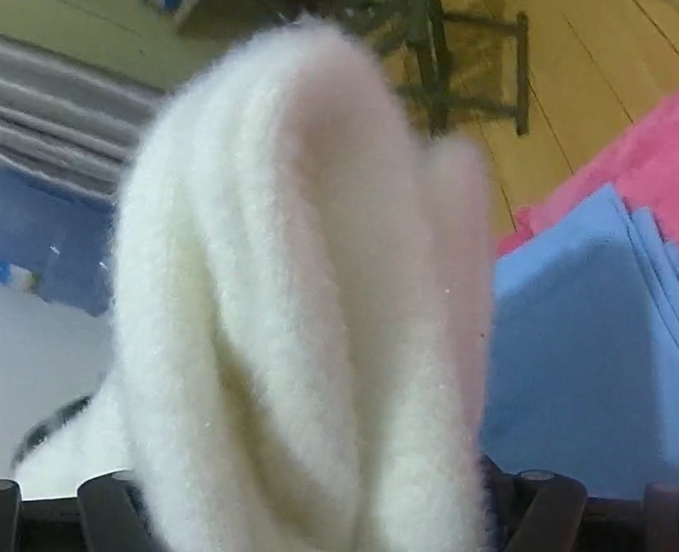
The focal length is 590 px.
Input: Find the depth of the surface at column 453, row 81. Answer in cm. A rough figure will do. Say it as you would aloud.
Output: one hundred twenty-nine centimetres
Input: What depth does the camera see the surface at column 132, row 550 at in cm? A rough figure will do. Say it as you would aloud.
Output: seven centimetres
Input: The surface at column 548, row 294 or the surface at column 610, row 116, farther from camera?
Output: the surface at column 610, row 116
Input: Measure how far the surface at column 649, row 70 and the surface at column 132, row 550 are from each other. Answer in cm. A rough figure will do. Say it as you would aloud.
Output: one hundred two centimetres
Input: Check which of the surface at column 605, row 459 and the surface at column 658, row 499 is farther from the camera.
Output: the surface at column 605, row 459
